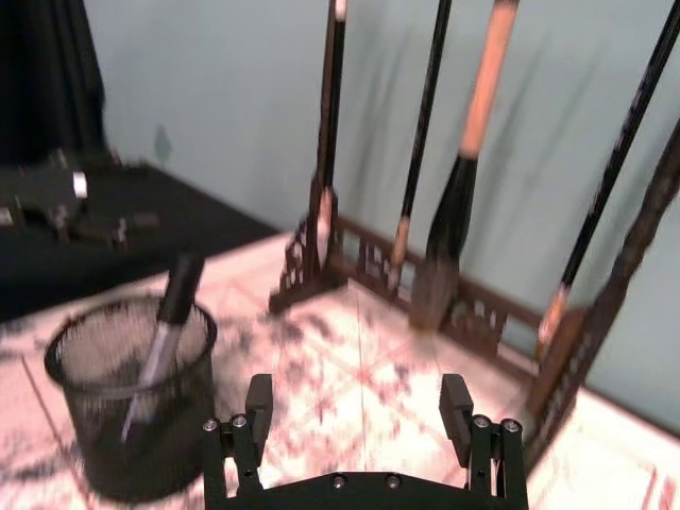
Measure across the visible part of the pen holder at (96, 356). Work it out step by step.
True size ≈ 12.4 cm
Opposite edges: (114, 303), (183, 488)
Size in pixels = √((183 - 114)² + (488 - 303)²) = 197 px
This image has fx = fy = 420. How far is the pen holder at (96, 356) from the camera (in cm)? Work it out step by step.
Distance from the camera = focal length × true size / size in pixels = 420 × 12.4 / 197 = 26.4 cm
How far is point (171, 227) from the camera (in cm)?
57.6
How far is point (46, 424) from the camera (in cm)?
28.9
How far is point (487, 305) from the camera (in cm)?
29.9
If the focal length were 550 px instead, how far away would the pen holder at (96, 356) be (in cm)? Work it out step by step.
Distance from the camera = focal length × true size / size in pixels = 550 × 12.4 / 197 = 34.6 cm
